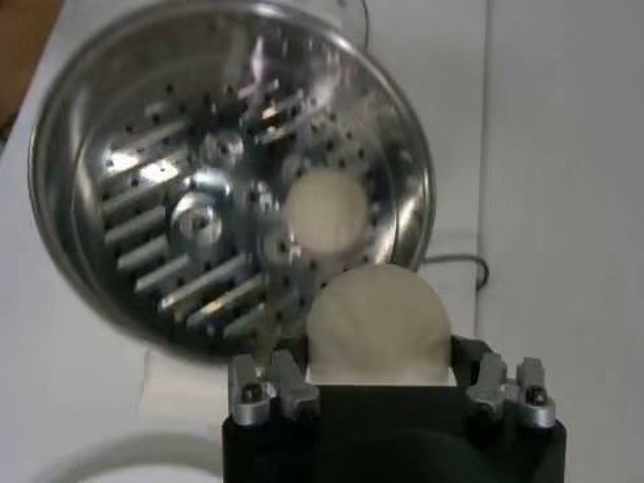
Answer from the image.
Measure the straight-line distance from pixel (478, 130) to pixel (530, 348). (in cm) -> Around 34.1 cm.
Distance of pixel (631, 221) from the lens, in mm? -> Around 690 mm.
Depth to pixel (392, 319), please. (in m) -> Around 0.215 m.
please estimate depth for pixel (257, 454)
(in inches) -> Around 5.1 in.
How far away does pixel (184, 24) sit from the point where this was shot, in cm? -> Around 36.3 cm.
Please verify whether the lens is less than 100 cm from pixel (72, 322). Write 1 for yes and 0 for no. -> 1
